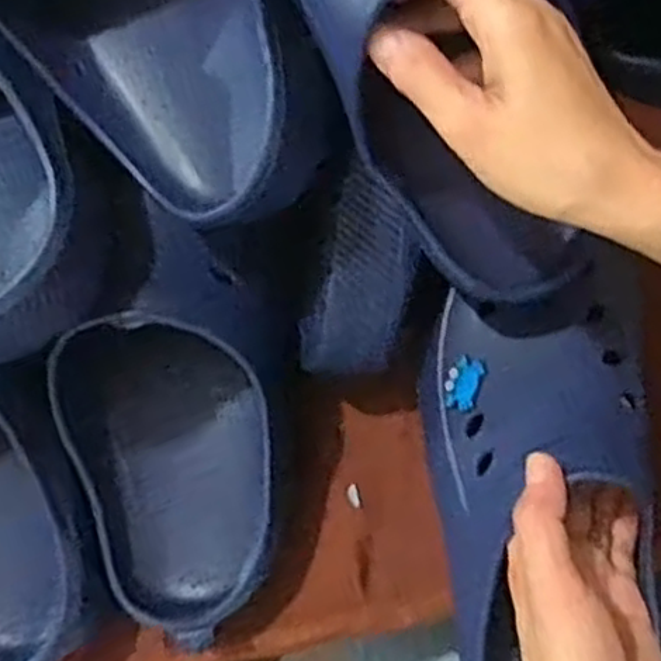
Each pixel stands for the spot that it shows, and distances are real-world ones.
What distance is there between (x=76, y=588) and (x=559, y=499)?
0.765 ft

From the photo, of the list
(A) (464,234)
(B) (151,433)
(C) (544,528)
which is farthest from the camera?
(B) (151,433)

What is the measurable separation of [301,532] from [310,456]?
0.124 feet

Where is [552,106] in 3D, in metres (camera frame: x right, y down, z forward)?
(0.077, -0.078, 0.294)

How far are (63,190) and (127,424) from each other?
5.42 inches

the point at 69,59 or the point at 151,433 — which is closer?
the point at 69,59

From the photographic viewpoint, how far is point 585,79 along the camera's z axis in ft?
0.985

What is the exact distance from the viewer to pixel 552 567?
1.170ft

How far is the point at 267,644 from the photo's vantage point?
0.503m

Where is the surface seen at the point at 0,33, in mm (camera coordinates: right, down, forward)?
(-137, -127, 391)

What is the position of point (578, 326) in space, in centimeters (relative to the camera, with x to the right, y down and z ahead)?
(12.3, -0.1, 43.0)

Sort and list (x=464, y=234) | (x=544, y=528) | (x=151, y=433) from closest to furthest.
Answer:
(x=544, y=528)
(x=464, y=234)
(x=151, y=433)

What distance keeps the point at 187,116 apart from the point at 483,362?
0.601ft

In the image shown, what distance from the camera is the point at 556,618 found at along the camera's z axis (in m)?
0.353

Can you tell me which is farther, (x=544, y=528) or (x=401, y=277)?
(x=401, y=277)

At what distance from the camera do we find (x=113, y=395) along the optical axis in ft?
1.589

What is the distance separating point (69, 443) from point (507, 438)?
20.6 cm

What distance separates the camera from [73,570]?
1.548 feet

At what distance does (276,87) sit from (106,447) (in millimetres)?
214

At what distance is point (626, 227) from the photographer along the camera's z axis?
0.300 meters

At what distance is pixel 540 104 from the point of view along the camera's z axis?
0.294 meters

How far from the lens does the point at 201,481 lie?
484 mm
